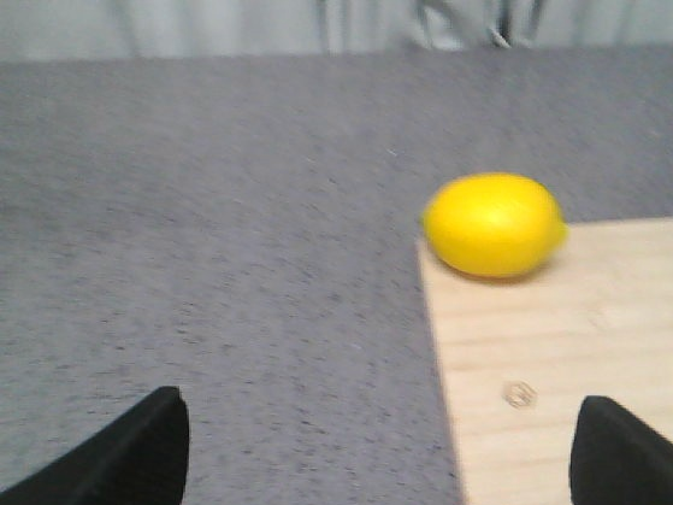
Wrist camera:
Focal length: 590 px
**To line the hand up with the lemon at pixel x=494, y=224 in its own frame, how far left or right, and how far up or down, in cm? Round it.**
The gripper should go 7 centimetres right and 3 centimetres down.

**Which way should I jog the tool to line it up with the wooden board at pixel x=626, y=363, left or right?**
My answer: right.

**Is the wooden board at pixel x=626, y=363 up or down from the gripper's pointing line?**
It's down in the gripper's frame.

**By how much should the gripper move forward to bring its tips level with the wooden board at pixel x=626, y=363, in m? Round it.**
Roughly 0.21 metres ahead of the tips.

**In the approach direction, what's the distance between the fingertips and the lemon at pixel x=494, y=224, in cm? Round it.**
About 24 centimetres, forward only.

